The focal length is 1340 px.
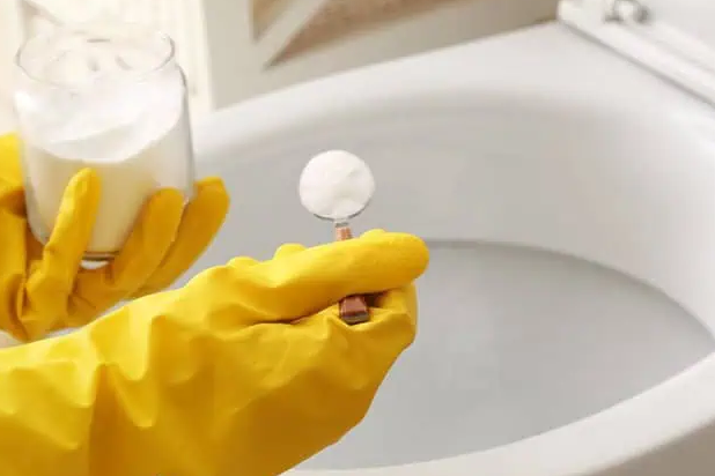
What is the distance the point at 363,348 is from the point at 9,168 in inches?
10.1

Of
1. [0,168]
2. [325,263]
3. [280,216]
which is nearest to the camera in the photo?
[325,263]

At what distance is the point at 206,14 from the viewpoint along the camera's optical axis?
3.45 feet

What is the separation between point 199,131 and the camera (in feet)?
2.86

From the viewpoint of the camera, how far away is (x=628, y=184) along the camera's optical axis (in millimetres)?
918

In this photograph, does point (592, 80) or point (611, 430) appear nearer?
point (611, 430)

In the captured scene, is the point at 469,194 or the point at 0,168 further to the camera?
the point at 469,194

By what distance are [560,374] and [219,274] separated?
0.41 metres

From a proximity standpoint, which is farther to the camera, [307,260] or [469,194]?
[469,194]

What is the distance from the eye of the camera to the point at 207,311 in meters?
0.59

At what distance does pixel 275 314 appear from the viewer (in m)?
0.60

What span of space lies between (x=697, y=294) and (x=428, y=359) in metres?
0.19

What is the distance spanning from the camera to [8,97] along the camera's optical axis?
5.55ft

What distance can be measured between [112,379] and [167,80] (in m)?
0.17

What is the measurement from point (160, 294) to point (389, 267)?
0.35ft

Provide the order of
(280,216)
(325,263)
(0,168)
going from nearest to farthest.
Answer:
1. (325,263)
2. (0,168)
3. (280,216)

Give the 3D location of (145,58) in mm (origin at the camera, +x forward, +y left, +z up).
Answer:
(710, 111, 94)

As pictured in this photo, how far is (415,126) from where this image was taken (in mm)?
925

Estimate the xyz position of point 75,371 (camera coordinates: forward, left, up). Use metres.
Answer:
(0.58, 0.12, -0.06)

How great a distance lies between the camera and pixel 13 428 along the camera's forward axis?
1.79 feet

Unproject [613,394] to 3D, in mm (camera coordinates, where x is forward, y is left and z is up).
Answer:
(919, -177, -108)

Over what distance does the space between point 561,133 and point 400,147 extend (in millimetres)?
112

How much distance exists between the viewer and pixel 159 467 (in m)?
0.57
